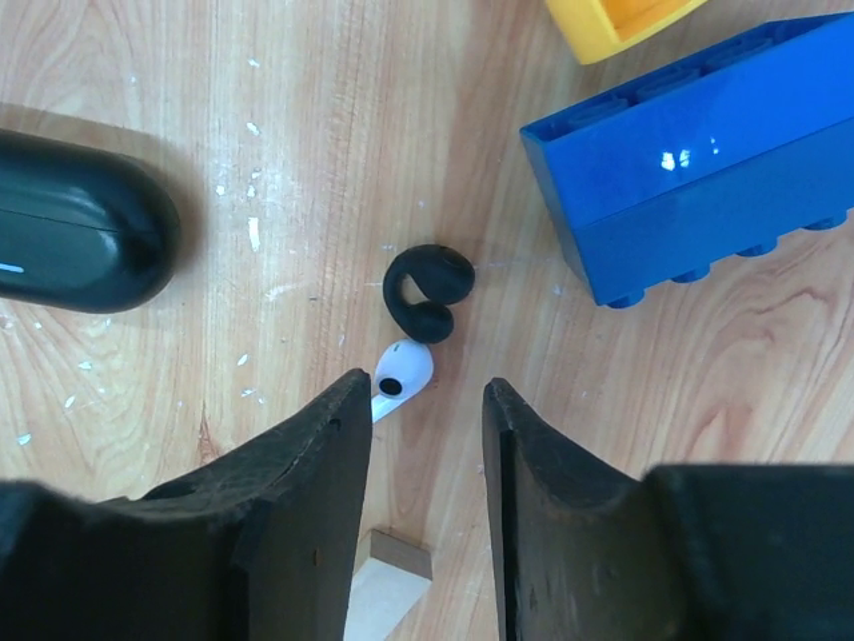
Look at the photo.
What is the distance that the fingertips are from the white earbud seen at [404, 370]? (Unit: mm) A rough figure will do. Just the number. 11
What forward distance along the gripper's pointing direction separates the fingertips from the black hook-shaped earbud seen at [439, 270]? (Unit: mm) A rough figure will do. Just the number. 20
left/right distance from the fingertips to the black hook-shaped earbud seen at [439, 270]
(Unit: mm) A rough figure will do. right: 4
